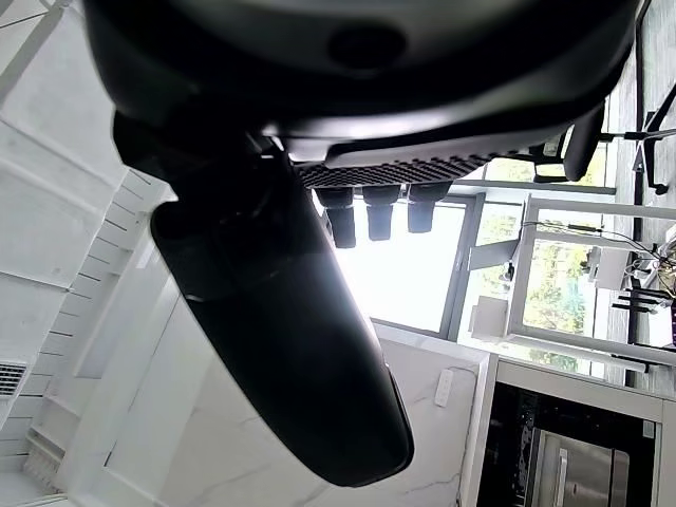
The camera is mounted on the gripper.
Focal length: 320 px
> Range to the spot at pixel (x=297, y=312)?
0.063 m
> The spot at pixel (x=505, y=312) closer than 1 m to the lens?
no
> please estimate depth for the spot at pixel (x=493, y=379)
1.350 m
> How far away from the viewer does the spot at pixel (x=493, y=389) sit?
1.334 m
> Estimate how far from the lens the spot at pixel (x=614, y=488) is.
0.939 m
